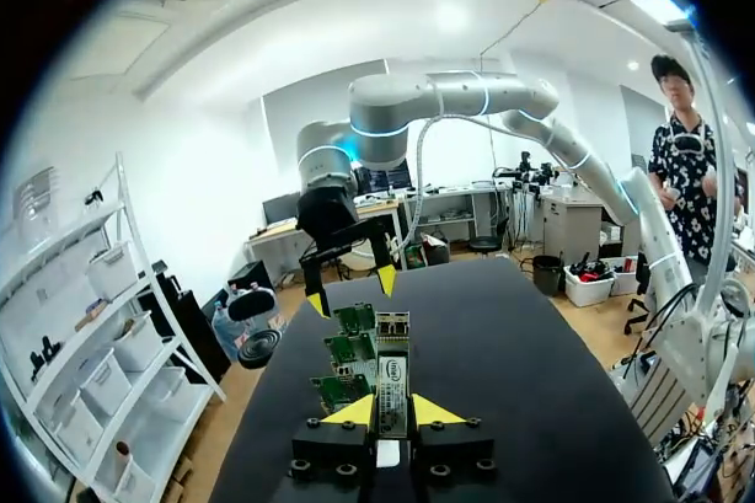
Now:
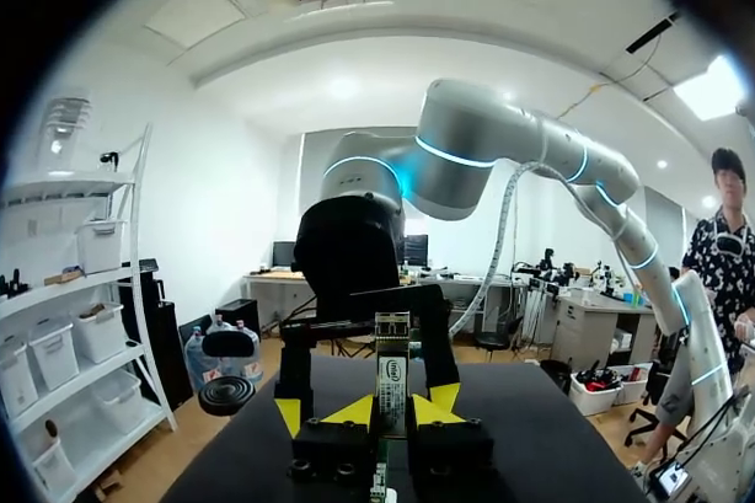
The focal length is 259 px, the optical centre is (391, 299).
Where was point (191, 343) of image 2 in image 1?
[216, 319]
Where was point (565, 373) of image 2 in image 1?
[558, 266]
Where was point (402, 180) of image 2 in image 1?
[350, 152]
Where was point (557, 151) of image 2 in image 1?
[455, 102]
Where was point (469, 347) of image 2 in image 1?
[466, 253]
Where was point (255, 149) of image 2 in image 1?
[219, 127]
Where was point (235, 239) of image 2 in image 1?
[226, 213]
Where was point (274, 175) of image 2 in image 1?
[245, 143]
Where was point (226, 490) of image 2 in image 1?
[285, 390]
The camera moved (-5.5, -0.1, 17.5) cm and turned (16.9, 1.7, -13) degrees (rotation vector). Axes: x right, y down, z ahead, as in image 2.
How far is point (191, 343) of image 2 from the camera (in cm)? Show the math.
In image 1: (216, 319)
Lens distortion: too large to triangulate
Estimated depth: about 147.0 cm
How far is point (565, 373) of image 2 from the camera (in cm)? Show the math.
In image 1: (558, 266)
Lens distortion: too large to triangulate
Estimated depth: about 155.3 cm
